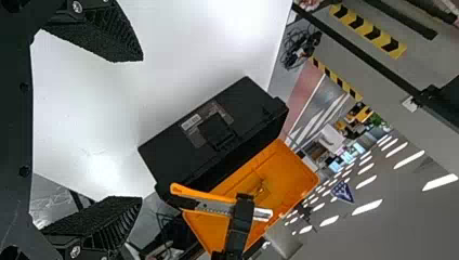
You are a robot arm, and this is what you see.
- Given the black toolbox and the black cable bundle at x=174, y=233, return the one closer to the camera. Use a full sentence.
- Of the black cable bundle at x=174, y=233 and the black toolbox, the one nearer the lens is the black toolbox.
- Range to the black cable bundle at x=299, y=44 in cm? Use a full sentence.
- In camera coordinates, the black cable bundle at x=299, y=44 has a depth of 240.8 cm.
